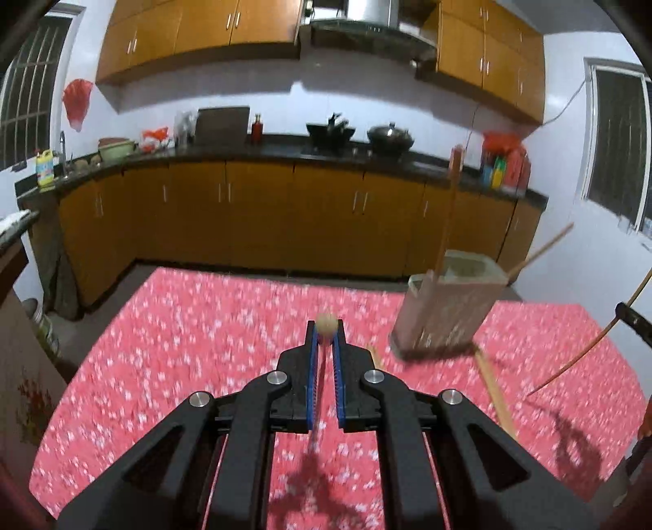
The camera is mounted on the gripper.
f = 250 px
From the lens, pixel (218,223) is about 138.5 cm away.
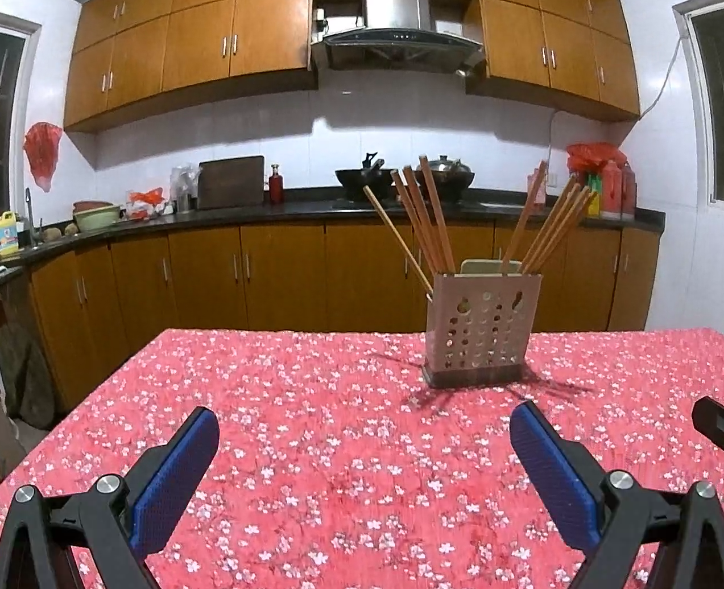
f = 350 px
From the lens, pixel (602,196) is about 171.0 cm away.
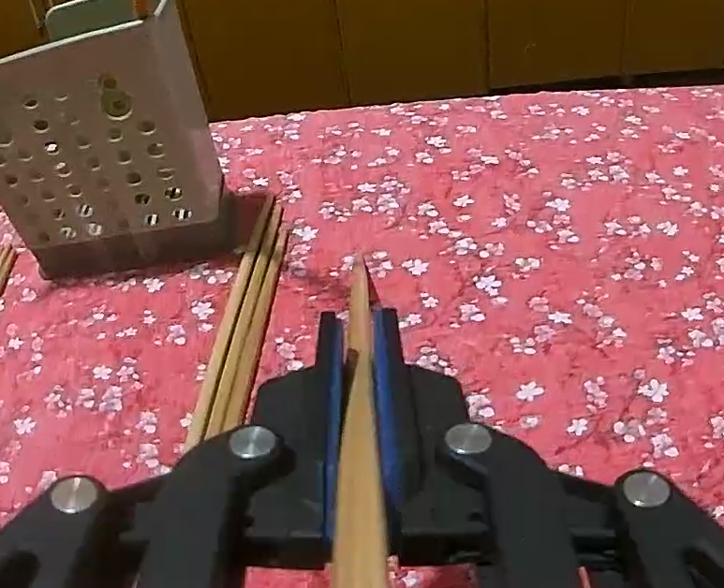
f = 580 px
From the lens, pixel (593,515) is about 7.4 cm away.
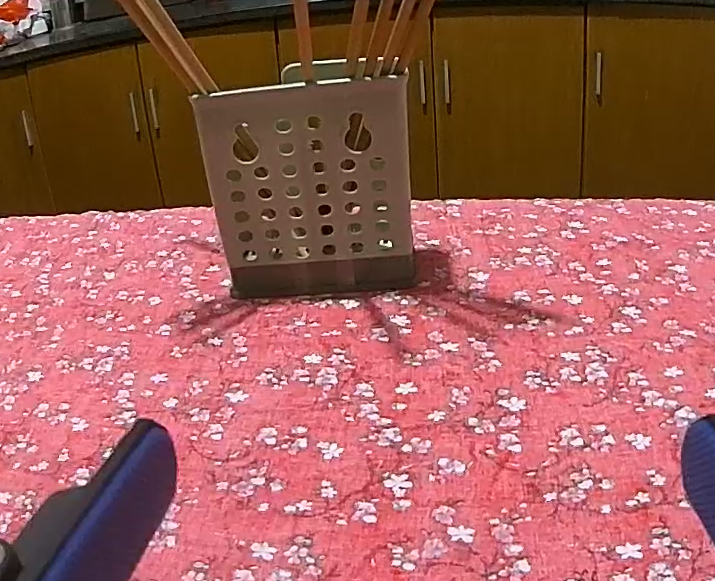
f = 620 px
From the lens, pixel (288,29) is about 139.7 cm away.
